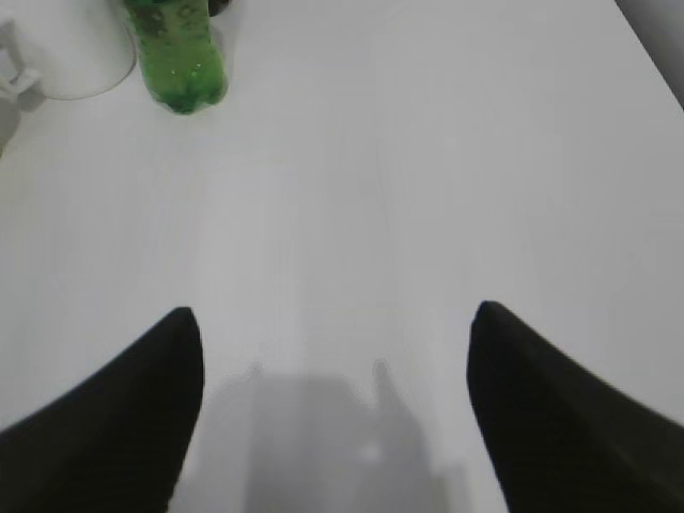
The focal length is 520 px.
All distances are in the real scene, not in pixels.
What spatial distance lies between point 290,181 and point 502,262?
142 millimetres

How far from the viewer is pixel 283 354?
27.8cm

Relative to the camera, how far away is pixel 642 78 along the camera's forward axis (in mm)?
394

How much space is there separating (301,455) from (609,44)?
0.381 m

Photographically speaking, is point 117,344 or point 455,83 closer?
point 117,344

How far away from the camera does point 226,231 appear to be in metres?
0.320

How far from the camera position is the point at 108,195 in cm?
33.6

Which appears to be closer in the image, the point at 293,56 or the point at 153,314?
the point at 153,314

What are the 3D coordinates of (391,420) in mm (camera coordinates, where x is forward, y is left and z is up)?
(260, -23, -91)

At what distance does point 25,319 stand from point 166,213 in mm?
95

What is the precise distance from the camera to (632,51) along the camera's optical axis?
41.1cm

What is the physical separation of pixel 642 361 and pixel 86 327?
0.295m

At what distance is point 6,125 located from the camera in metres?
0.362

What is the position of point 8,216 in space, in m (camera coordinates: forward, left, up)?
(0.327, 0.208, 0.013)

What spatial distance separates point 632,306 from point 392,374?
0.139m

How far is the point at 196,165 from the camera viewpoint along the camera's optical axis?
35.0 centimetres

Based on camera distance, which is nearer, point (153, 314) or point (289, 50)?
point (153, 314)

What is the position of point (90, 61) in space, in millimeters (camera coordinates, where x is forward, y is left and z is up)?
(367, 176, 122)

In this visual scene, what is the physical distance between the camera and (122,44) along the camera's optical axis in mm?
385

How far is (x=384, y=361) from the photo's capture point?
0.276m

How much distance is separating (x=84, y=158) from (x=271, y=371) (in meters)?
0.199
